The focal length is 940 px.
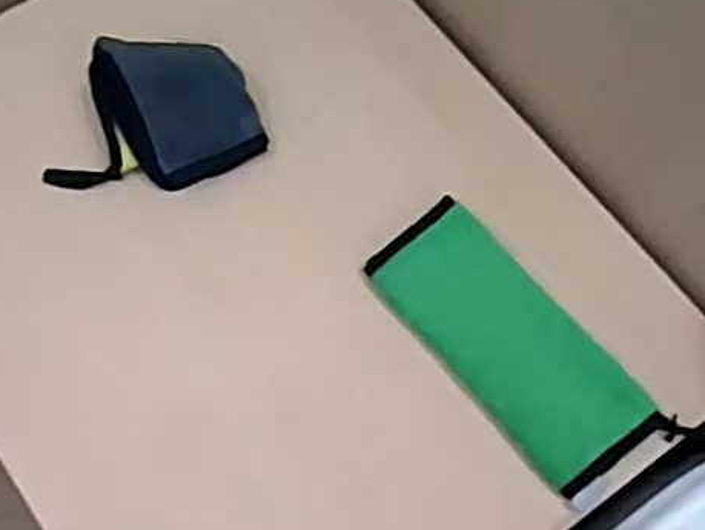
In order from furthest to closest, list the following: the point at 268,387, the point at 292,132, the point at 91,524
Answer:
the point at 292,132 > the point at 268,387 > the point at 91,524

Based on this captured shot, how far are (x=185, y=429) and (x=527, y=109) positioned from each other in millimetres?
313

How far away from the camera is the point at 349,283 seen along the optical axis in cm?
59.9

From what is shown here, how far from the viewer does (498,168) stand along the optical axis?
2.079 feet

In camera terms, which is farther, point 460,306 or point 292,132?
point 292,132

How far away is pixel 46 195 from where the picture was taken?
58.8cm

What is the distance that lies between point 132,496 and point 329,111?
28.7 centimetres

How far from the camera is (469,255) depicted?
22.02 inches

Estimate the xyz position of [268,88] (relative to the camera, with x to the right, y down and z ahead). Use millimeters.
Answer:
(-59, -122, 650)

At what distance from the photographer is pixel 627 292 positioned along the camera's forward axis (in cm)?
60.7

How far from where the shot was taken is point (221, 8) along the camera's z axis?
26.57 inches

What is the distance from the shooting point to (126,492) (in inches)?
20.83

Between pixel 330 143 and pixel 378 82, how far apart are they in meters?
0.06

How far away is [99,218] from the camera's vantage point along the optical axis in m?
0.59

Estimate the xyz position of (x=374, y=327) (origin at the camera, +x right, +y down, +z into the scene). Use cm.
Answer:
(1.3, 4.0, 58.9)

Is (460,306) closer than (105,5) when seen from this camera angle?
Yes

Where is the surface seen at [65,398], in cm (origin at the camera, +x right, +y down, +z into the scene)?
(-17.0, 7.9, 54.7)

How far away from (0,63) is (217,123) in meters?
0.16

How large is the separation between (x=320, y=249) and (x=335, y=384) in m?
0.09

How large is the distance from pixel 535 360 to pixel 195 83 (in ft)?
0.89

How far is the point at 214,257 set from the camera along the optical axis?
0.60 metres

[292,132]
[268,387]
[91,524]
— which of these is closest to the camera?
[91,524]
